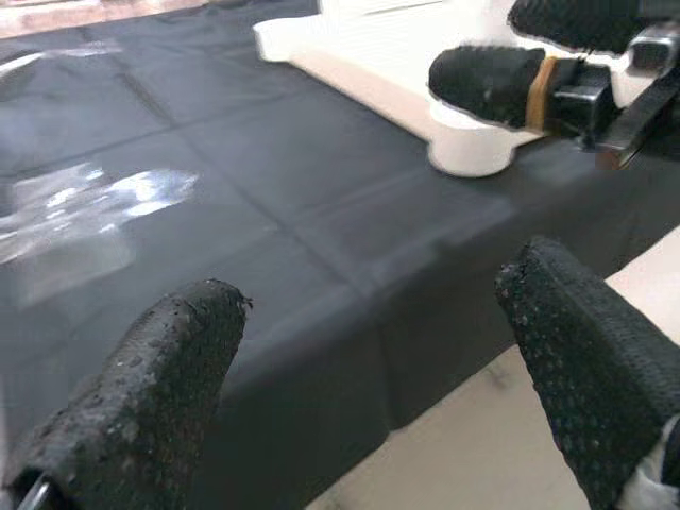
- Does the camera see the point at <158, 474> at a greater distance than the point at <412, 320>?
- no
- Could you check if the point at <245, 372> is closer to the camera than 0.4 meters?
- yes
- Roughly how far is the point at <158, 474> from the point at <113, 159> in the actual scene in metres?
- around 0.295 meters
- Need the camera-distance difference: the point at <113, 159> minus the point at <7, 369>. Measure in metres.
- around 0.141 meters
